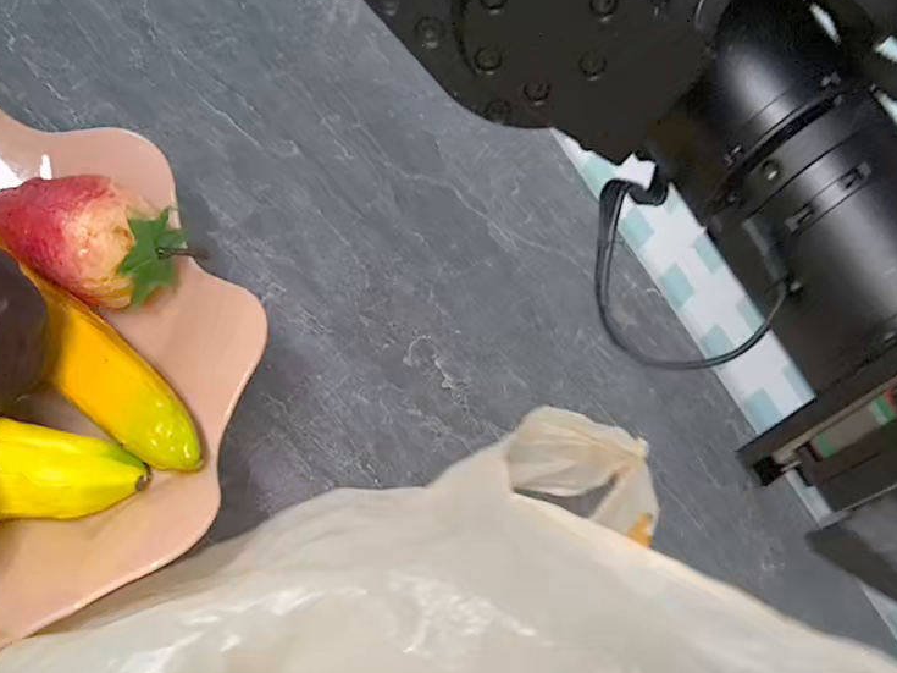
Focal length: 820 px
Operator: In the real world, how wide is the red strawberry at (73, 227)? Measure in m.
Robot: approx. 0.045 m
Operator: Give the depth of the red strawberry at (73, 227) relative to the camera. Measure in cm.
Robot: approx. 31.6 cm
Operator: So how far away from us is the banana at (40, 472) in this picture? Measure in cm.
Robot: approx. 29.7 cm
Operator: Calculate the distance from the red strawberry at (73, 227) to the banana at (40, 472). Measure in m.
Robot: approx. 0.088 m
